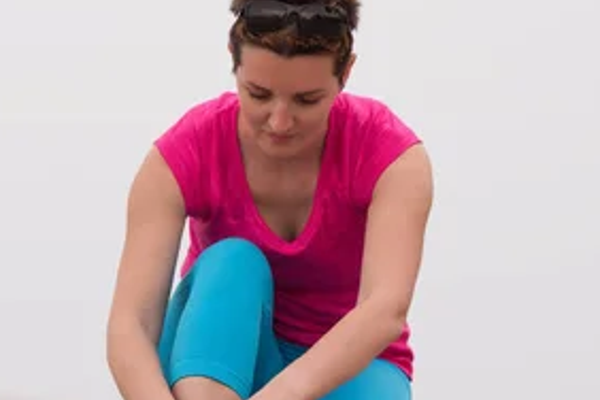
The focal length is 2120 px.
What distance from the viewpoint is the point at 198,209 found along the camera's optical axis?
17.7 ft

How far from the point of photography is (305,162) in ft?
17.6

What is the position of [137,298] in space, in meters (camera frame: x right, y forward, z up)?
(-0.40, 5.23, -0.24)

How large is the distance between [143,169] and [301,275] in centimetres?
49

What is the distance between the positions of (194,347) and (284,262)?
42 centimetres

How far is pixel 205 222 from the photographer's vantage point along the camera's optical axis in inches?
217

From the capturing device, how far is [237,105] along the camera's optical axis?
5.43m

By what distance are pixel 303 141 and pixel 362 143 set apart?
25cm

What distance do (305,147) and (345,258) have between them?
374 millimetres

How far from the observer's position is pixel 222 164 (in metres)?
5.37

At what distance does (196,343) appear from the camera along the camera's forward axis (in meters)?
5.10

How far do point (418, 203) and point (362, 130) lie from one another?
0.25m

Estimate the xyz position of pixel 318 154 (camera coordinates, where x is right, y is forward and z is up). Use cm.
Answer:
(5, 536, 12)

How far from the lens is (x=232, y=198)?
538 cm

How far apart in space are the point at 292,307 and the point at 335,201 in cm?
37

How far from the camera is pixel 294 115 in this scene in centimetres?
501

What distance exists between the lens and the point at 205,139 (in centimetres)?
535

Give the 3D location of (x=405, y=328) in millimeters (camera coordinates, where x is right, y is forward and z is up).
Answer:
(280, 5627, -342)
